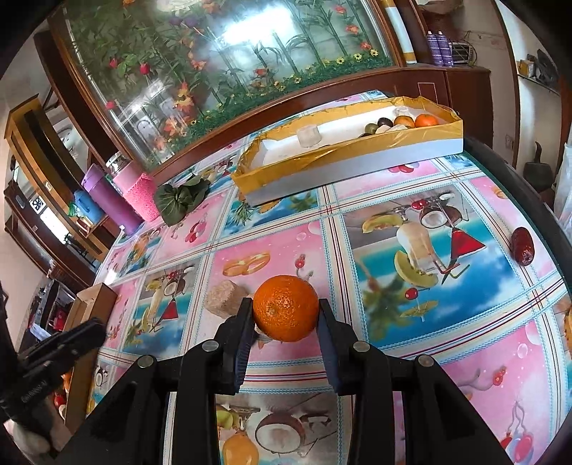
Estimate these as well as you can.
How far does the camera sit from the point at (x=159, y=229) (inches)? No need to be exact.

About 16 in.

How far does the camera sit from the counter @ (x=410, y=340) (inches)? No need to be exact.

About 4 in.

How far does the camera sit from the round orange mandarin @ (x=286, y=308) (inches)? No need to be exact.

About 4 in.

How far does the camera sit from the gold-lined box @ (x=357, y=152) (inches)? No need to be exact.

About 8 in.

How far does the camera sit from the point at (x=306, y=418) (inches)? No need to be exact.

About 4 in.

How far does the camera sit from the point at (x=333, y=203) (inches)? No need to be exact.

About 9 in.

